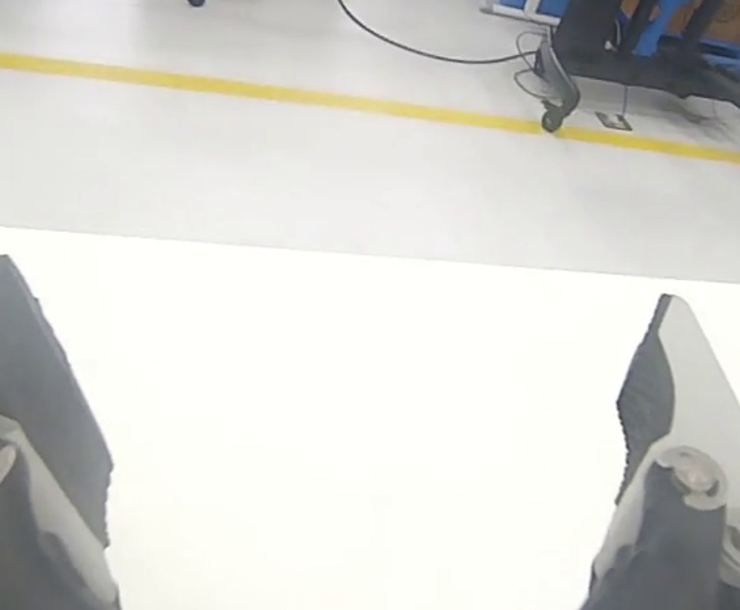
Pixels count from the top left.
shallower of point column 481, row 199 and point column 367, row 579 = point column 367, row 579
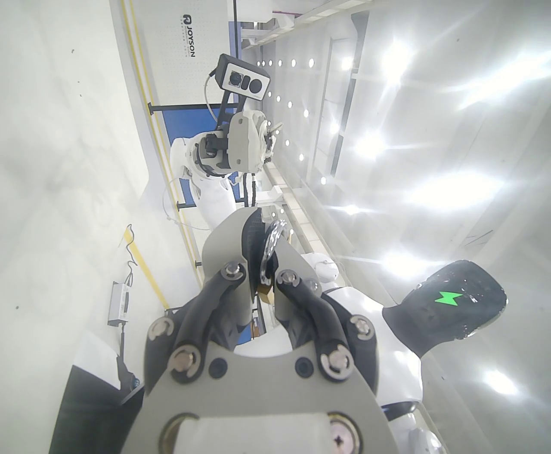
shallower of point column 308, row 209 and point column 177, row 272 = point column 177, row 272
